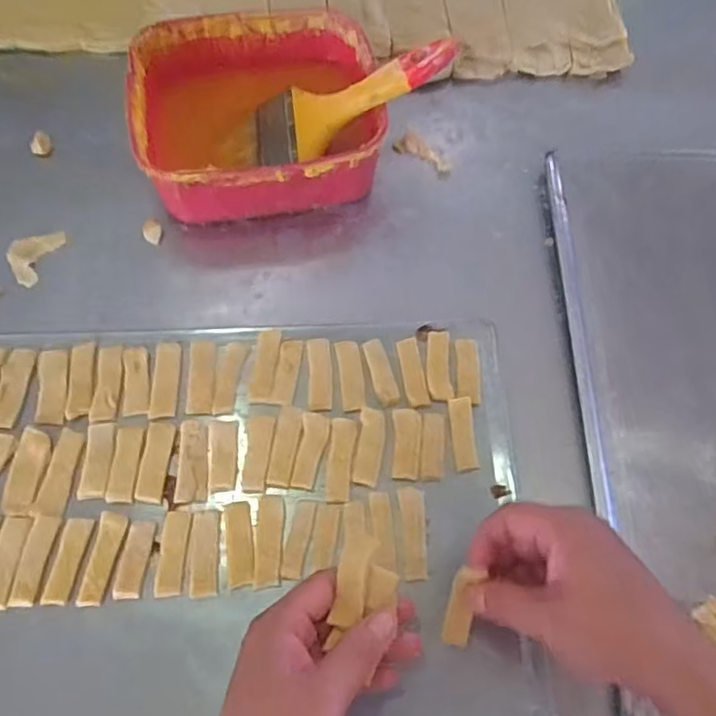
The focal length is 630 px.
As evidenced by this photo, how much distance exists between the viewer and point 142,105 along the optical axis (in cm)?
50.7

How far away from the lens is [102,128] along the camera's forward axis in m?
0.57

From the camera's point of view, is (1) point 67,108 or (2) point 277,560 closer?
(2) point 277,560

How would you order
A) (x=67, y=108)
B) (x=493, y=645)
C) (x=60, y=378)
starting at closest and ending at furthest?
(x=493, y=645), (x=60, y=378), (x=67, y=108)

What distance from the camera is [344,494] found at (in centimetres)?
43.9

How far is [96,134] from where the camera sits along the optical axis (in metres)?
0.56

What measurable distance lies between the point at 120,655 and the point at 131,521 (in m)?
0.08

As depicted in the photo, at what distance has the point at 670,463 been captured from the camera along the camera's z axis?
452 mm

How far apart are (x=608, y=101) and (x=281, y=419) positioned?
17.38 inches

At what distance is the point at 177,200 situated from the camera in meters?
0.50

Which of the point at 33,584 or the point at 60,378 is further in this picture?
the point at 60,378

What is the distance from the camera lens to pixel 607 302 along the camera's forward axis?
19.72 inches

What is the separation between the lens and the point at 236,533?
0.43 metres

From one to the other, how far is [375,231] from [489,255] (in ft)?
0.33

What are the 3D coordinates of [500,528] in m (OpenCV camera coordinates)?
(0.081, 0.097, 0.360)

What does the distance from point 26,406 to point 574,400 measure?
0.40 m

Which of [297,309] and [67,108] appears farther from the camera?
[67,108]

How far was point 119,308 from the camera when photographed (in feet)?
1.63

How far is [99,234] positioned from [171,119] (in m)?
0.12

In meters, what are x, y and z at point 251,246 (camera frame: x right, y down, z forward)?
(-0.089, -0.093, 0.529)

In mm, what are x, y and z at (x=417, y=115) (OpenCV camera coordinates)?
(55, -227, 588)

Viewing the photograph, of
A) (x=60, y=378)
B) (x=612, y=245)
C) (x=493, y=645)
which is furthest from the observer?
(x=612, y=245)

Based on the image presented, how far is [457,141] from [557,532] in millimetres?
384
